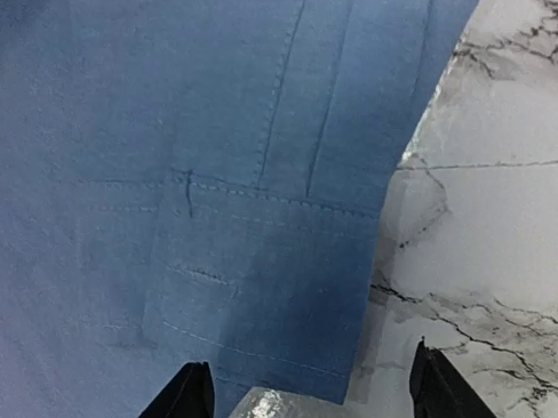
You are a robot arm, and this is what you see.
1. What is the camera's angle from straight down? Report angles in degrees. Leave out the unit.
15
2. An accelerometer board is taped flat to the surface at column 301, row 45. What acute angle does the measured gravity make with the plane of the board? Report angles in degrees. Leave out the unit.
89
